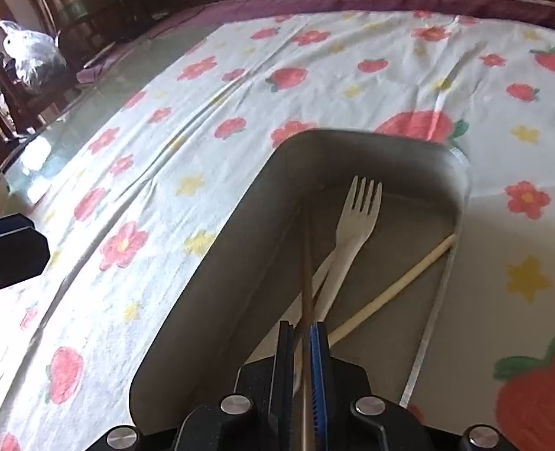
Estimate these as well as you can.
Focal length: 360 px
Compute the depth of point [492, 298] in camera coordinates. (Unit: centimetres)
18.2 cm.

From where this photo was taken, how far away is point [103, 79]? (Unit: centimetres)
70.3 cm.

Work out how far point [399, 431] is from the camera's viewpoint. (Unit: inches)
2.6 in.

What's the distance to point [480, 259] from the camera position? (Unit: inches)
7.9 in.

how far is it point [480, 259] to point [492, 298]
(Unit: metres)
0.028 m.

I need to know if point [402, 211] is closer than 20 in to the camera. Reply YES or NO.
YES.

